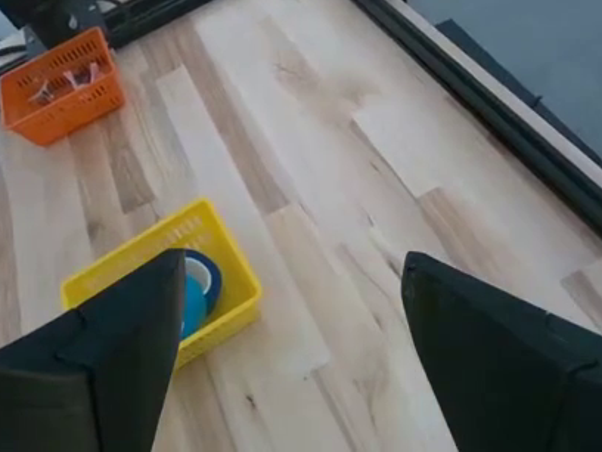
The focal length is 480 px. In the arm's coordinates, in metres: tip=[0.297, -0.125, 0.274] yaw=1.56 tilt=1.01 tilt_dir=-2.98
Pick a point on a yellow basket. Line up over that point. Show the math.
Yellow basket: pixel (192, 229)
Going straight down, the gripper lands at: (372, 448)
Error right in the image ≈ -0.134 m
Error up in the image ≈ 0.179 m
Image right, in the arm's axes = (cos(yaw), sin(yaw)) = (cos(1.56), sin(1.56)) = (0.011, 1.000)
Image up, in the arm's axes = (-sin(yaw), cos(yaw)) = (-1.000, 0.011)
Move = error right * image right + error up * image up = -0.134 * (0.011, 1.000) + 0.179 * (-1.000, 0.011) = (-0.180, -0.132) m
Target = tip + move = (0.297, -0.125) + (-0.180, -0.132) = (0.117, -0.257) m
Length of the move = sqrt((-0.180)^2 + (-0.132)^2) = 0.223 m
Lined up before the move (within 0.02 m)? 0.223 >= 0.02, so no
